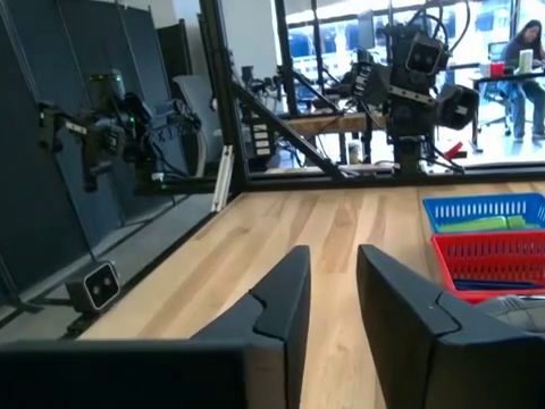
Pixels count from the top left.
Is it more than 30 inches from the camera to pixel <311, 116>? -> Yes
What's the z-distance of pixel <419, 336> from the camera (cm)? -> Depth: 6.2 centimetres.
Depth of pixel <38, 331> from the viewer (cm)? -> 189.6 centimetres from the camera.
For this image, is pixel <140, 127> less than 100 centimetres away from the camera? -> Yes
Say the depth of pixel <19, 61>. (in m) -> Depth: 2.244 metres.
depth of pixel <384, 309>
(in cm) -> Maybe 7.9 centimetres.
